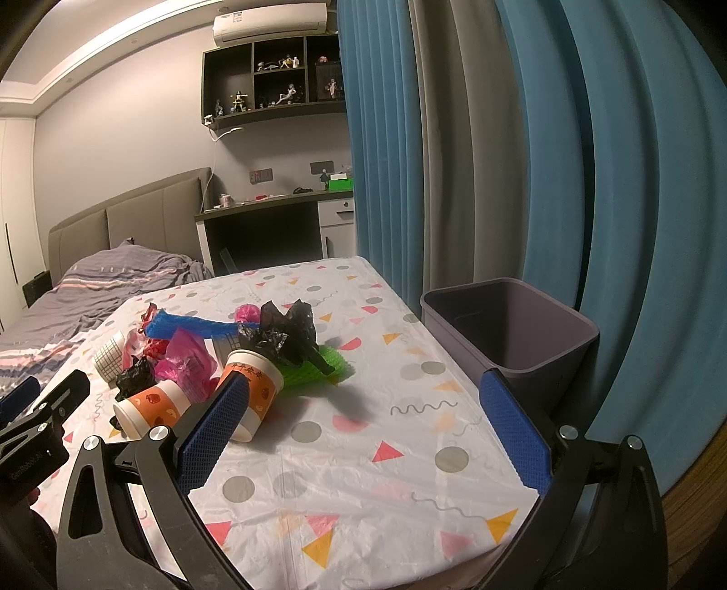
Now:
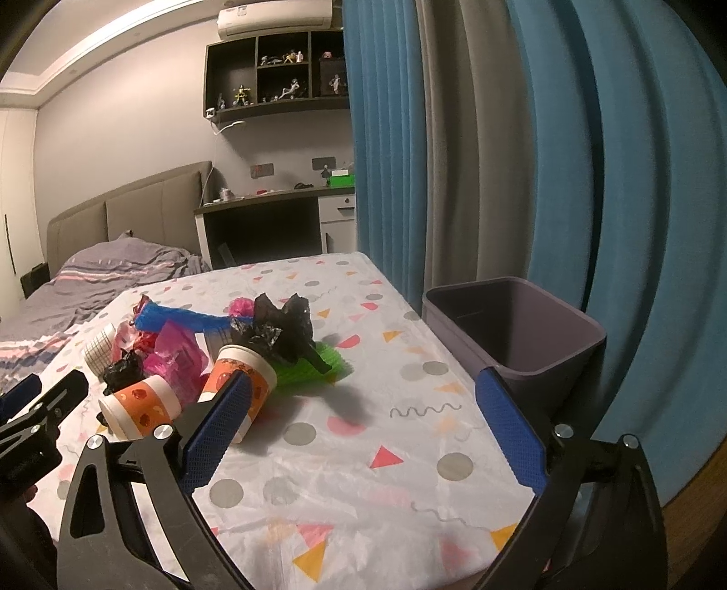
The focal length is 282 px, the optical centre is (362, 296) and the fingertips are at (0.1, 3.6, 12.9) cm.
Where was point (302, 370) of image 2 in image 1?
[307, 372]
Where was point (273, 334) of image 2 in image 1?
[280, 339]
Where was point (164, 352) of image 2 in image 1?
[175, 358]
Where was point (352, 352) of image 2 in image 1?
[353, 354]
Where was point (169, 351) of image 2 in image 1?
[180, 357]
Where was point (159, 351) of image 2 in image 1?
[170, 358]
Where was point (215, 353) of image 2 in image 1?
[223, 357]
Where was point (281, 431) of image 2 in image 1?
[288, 430]
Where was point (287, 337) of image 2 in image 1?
[291, 341]
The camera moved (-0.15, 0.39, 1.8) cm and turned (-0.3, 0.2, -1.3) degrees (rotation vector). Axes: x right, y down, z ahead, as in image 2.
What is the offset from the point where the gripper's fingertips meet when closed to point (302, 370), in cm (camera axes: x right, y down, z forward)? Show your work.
In image 1: (307, 372)
Lens distortion: small
With the camera's turn undone = (307, 372) rotated by (0.3, -0.2, 1.3) degrees = (304, 369)
Parallax in x = 304 - 302 = 2 px, too small to triangulate
Estimated depth ≈ 30.4 cm
Right of the camera ≈ -6.7 cm
Down from the camera ≈ 8.4 cm
From the fingertips = (right, down, depth) - fingertips = (-6.7, 8.4, 30.4) - (0.1, 3.6, 12.9) = (-6.8, 4.8, 17.5) cm
Is that point where the fingertips would close? no
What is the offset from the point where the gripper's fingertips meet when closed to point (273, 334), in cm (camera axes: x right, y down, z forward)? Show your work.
In image 1: (280, 339)
Lens distortion: small
With the camera's turn undone = (280, 339) rotated by (0.3, -0.2, 1.3) degrees = (278, 336)
Parallax in x = 278 - 273 = 5 px, too small to triangulate
Estimated depth ≈ 26.3 cm
Right of the camera ≈ -8.6 cm
Down from the camera ≈ 3.7 cm
From the fingertips = (right, down, depth) - fingertips = (-8.6, 3.7, 26.3) - (0.1, 3.6, 12.9) = (-8.7, 0.1, 13.4) cm
Is that point where the fingertips would close? no
